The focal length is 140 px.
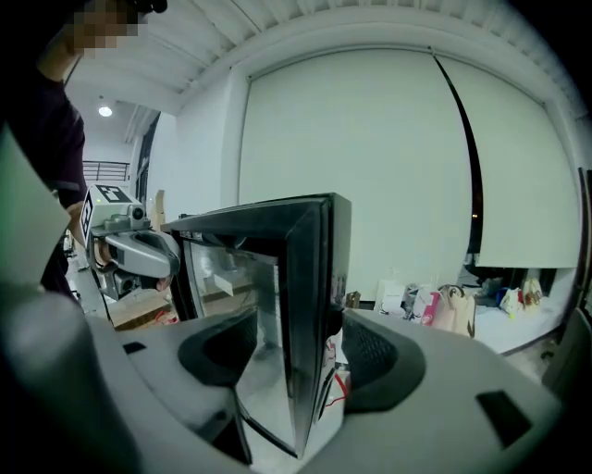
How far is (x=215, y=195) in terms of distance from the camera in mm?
948

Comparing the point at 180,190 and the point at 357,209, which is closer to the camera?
the point at 357,209

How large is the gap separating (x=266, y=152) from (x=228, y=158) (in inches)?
12.07

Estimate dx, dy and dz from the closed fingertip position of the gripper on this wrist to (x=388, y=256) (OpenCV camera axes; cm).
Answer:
(57.9, 6.4, 68.4)

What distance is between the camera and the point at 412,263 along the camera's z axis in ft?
2.457

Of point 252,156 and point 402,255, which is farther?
point 252,156

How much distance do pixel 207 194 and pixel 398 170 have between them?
1380 mm

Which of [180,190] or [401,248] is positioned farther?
[180,190]

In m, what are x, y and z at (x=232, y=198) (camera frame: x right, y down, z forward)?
(-0.522, -0.316, 1.028)

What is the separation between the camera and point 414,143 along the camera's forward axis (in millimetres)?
620

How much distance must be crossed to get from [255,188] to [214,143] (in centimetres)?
54.6

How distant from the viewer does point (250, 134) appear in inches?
38.46

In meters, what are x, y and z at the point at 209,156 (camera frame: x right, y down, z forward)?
(-0.736, -0.676, 0.949)

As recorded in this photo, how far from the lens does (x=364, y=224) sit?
81.9 cm

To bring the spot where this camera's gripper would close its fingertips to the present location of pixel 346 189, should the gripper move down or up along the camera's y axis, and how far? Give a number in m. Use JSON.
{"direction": "up", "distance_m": 0.358}

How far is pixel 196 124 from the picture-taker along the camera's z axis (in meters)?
1.010

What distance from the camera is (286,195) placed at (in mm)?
944

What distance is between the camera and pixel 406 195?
70.4cm

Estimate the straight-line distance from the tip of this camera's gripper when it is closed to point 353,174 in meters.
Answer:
0.888

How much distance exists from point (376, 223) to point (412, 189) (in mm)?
316

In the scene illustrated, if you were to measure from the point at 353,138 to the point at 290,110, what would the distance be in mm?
533

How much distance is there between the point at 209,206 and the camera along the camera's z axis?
39.35 inches

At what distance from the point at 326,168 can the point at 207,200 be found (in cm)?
94.8

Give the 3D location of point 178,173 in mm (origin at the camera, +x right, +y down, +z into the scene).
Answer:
(-1337, -721, 1188)

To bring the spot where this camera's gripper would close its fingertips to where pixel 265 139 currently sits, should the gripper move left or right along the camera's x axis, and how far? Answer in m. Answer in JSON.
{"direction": "left", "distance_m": 0.244}
